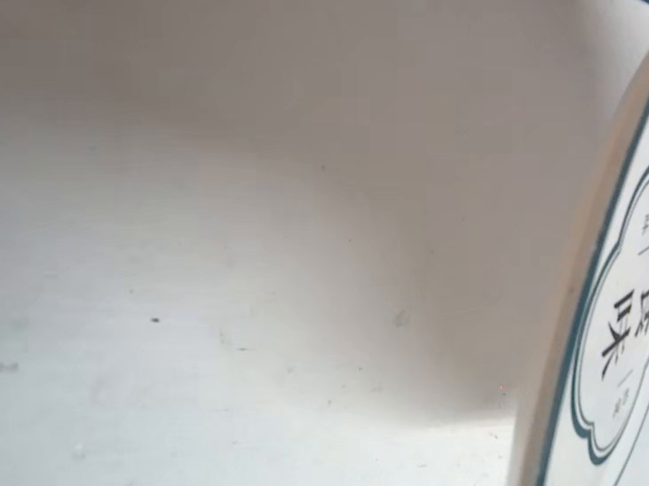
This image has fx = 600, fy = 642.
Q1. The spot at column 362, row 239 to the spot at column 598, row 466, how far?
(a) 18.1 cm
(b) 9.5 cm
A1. (b)

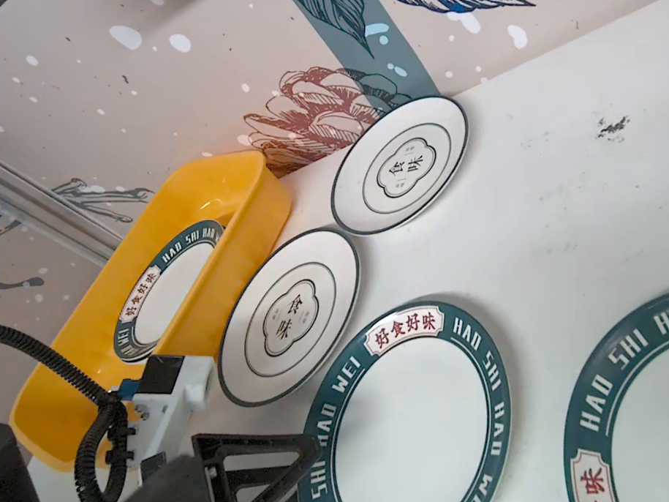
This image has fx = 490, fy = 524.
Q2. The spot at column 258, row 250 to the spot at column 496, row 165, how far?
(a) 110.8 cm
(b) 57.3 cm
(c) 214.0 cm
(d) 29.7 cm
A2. (d)

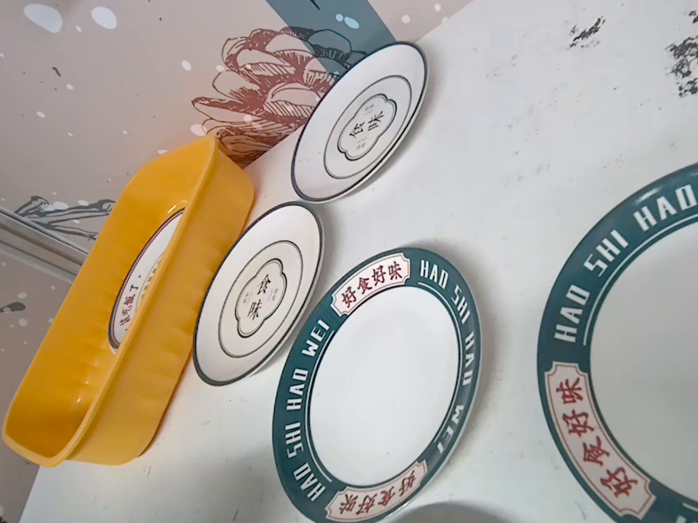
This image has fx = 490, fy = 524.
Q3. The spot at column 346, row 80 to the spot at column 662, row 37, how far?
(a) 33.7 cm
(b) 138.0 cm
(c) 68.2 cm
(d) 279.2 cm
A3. (a)

